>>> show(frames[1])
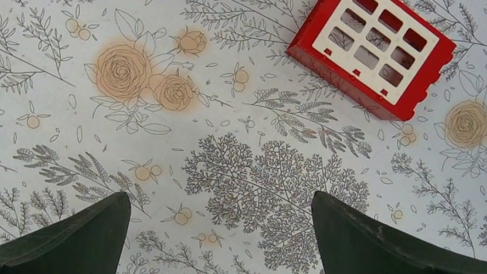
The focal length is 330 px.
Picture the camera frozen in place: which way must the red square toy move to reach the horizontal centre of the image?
left
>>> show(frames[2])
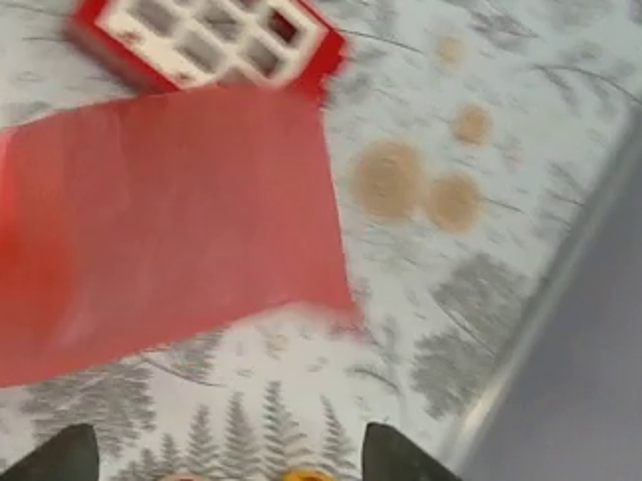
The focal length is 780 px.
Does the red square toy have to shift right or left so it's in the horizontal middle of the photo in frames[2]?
right
